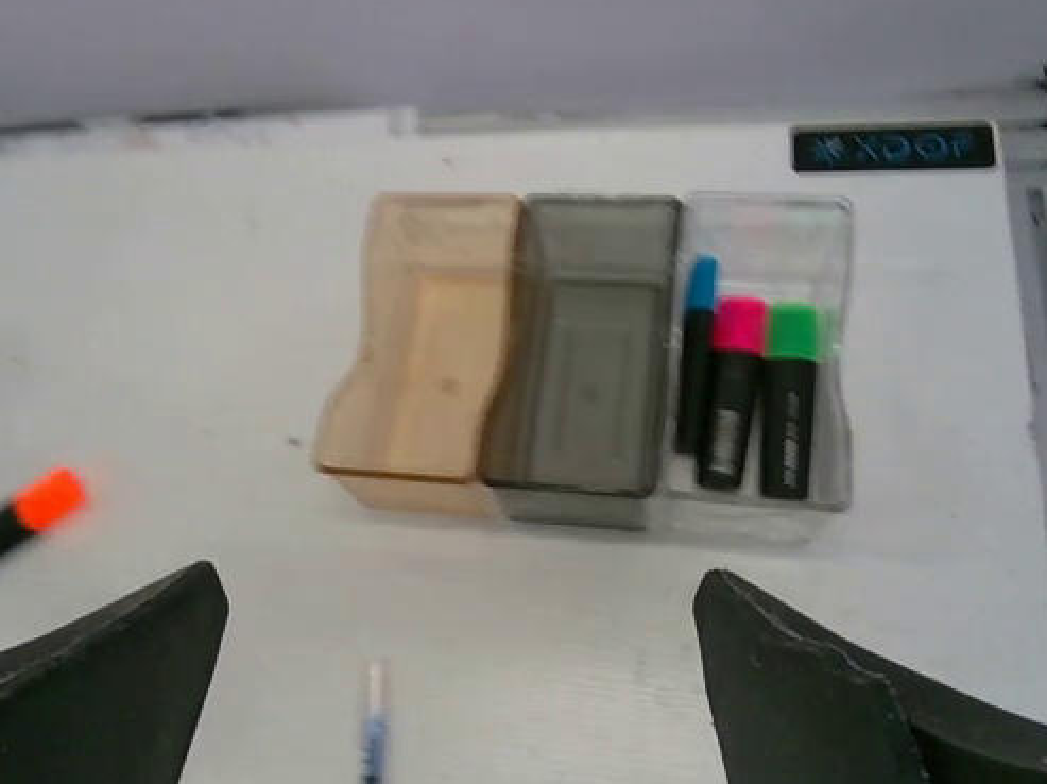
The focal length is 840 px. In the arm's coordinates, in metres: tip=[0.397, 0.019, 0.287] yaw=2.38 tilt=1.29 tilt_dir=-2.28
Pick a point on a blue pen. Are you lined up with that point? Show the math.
Blue pen: at (372, 751)
Spot straight below the gripper: (583, 751)
Error right in the image ≈ -0.103 m
Error up in the image ≈ 0.001 m
Image right, in the arm's axes = (cos(yaw), sin(yaw)) = (cos(2.38), sin(2.38)) = (-0.724, 0.690)
Image up, in the arm's axes = (-sin(yaw), cos(yaw)) = (-0.690, -0.724)
Move = error right * image right + error up * image up = -0.103 * (-0.724, 0.690) + 0.001 * (-0.690, -0.724) = (0.074, -0.072) m
Goal = tip + move = (0.397, 0.019) + (0.074, -0.072) = (0.471, -0.053) m
Length of the move = sqrt(0.074^2 + (-0.072)^2) = 0.103 m
Lined up (within 0.02 m)? 0.103 >= 0.02, so no
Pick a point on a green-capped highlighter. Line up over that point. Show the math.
Green-capped highlighter: at (793, 324)
Spot straight below the gripper: (583, 751)
Error right in the image ≈ 0.118 m
Error up in the image ≈ 0.208 m
Image right, in the arm's axes = (cos(yaw), sin(yaw)) = (cos(2.38), sin(2.38)) = (-0.724, 0.690)
Image up, in the arm's axes = (-sin(yaw), cos(yaw)) = (-0.690, -0.724)
Move = error right * image right + error up * image up = 0.118 * (-0.724, 0.690) + 0.208 * (-0.690, -0.724) = (-0.229, -0.069) m
Goal = tip + move = (0.397, 0.019) + (-0.229, -0.069) = (0.168, -0.050) m
Length of the move = sqrt((-0.229)^2 + (-0.069)^2) = 0.239 m
Already lined up (within 0.02 m)? 0.239 >= 0.02, so no
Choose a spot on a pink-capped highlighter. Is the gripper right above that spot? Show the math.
Pink-capped highlighter: at (740, 319)
Spot straight below the gripper: (583, 751)
Error right in the image ≈ 0.092 m
Error up in the image ≈ 0.212 m
Image right, in the arm's axes = (cos(yaw), sin(yaw)) = (cos(2.38), sin(2.38)) = (-0.724, 0.690)
Image up, in the arm's axes = (-sin(yaw), cos(yaw)) = (-0.690, -0.724)
Move = error right * image right + error up * image up = 0.092 * (-0.724, 0.690) + 0.212 * (-0.690, -0.724) = (-0.213, -0.090) m
Goal = tip + move = (0.397, 0.019) + (-0.213, -0.090) = (0.184, -0.071) m
Length of the move = sqrt((-0.213)^2 + (-0.090)^2) = 0.231 m
Lined up (within 0.02 m)? 0.231 >= 0.02, so no
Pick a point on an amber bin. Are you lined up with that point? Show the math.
Amber bin: at (400, 430)
Spot straight below the gripper: (583, 751)
Error right in the image ≈ -0.096 m
Error up in the image ≈ 0.173 m
Image right, in the arm's axes = (cos(yaw), sin(yaw)) = (cos(2.38), sin(2.38)) = (-0.724, 0.690)
Image up, in the arm's axes = (-sin(yaw), cos(yaw)) = (-0.690, -0.724)
Move = error right * image right + error up * image up = -0.096 * (-0.724, 0.690) + 0.173 * (-0.690, -0.724) = (-0.050, -0.191) m
Goal = tip + move = (0.397, 0.019) + (-0.050, -0.191) = (0.347, -0.172) m
Length of the move = sqrt((-0.050)^2 + (-0.191)^2) = 0.197 m
Lined up (within 0.02 m)? 0.197 >= 0.02, so no
